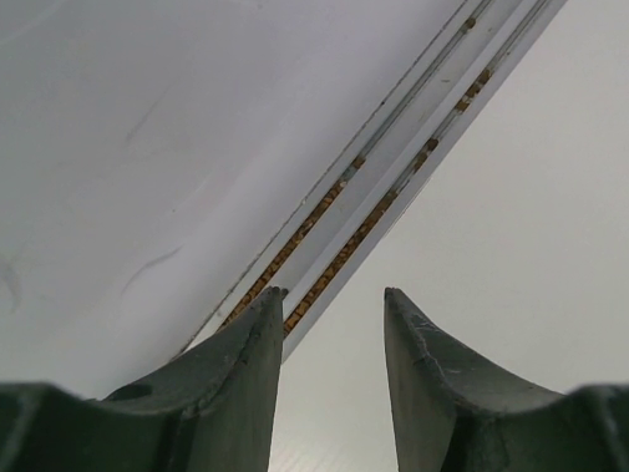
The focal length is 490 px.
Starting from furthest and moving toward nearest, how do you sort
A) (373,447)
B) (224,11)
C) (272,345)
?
1. (373,447)
2. (224,11)
3. (272,345)

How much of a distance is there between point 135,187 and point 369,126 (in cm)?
26.8

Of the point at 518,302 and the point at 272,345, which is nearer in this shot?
the point at 272,345

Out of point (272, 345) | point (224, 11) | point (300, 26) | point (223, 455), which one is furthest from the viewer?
point (300, 26)

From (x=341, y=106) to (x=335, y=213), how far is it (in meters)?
0.102

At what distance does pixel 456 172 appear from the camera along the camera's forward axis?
0.345 meters

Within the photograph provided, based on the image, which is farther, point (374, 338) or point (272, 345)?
point (374, 338)

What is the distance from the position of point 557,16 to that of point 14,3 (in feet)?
1.232

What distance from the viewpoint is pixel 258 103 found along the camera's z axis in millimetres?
211

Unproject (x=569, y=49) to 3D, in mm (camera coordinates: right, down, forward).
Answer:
(191, -140, 351)

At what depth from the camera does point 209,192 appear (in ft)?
0.764

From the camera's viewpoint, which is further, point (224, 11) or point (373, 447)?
point (373, 447)

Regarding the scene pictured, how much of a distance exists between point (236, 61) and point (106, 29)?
6.2 centimetres

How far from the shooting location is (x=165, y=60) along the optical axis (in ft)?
0.457

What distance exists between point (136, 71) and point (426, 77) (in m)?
0.323

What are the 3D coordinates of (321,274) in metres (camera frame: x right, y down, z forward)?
(0.006, 0.029, 0.363)

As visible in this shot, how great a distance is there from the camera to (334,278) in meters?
0.360

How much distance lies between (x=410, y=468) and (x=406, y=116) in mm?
344

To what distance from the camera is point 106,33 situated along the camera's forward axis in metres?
0.114

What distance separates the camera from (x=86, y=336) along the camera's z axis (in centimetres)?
22.3

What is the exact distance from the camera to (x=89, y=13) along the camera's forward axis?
0.106 metres

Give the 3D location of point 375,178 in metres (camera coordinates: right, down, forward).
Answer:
(0.050, -0.046, 0.392)

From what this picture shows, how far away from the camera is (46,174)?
0.131m
